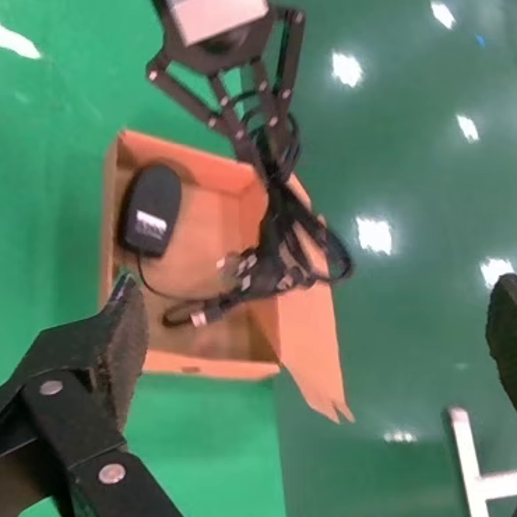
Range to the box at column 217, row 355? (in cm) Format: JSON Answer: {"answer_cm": 66.9}
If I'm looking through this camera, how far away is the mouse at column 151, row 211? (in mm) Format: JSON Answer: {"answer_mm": 647}
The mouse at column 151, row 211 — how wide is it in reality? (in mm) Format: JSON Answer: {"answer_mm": 60}
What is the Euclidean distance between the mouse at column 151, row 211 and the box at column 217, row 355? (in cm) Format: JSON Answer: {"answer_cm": 17.1}
